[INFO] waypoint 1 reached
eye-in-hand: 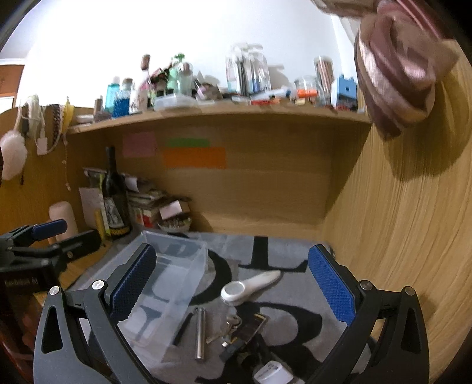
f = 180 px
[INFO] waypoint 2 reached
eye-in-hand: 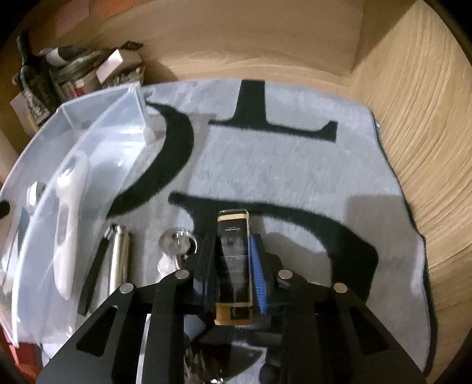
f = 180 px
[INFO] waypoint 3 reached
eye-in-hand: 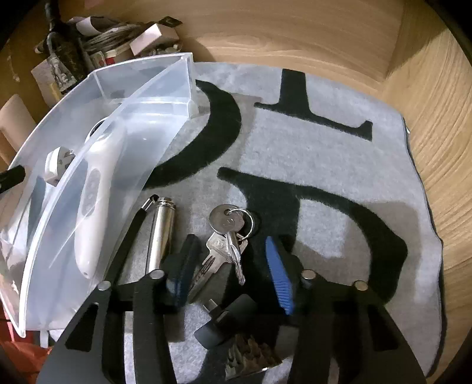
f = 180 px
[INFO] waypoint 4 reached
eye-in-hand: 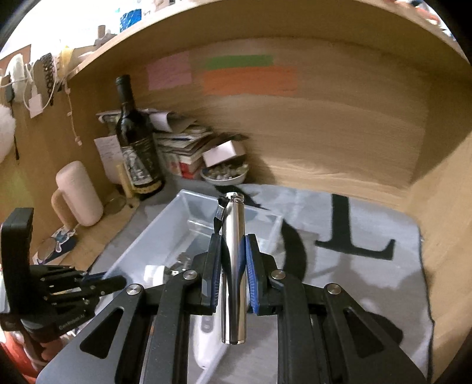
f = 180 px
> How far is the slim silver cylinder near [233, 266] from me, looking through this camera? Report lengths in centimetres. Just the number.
10.5
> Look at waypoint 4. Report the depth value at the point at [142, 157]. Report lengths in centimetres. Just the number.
31.5
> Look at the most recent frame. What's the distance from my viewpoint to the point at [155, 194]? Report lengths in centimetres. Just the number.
36.6
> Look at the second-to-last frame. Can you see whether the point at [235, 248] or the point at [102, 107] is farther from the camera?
point at [102, 107]
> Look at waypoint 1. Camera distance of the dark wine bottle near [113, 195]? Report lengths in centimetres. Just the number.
41.4
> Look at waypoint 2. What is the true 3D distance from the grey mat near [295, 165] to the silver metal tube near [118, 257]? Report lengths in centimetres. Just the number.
18.2
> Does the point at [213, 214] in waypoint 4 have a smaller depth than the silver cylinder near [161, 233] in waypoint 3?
No
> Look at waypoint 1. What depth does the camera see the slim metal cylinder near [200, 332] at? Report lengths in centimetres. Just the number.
22.7
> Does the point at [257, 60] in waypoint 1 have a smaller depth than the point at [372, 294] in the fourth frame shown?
No
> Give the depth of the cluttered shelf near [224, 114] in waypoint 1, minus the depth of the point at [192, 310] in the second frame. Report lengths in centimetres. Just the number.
24.4
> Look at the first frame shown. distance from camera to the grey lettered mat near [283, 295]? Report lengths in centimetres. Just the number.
31.9
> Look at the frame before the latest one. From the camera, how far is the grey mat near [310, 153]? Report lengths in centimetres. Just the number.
16.6
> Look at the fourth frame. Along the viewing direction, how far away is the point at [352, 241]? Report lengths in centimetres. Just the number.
26.8
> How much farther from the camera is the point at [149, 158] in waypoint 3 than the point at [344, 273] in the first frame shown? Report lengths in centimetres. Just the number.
8.9
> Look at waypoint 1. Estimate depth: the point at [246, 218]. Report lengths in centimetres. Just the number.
57.7
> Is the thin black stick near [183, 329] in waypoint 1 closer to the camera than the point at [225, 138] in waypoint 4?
Yes
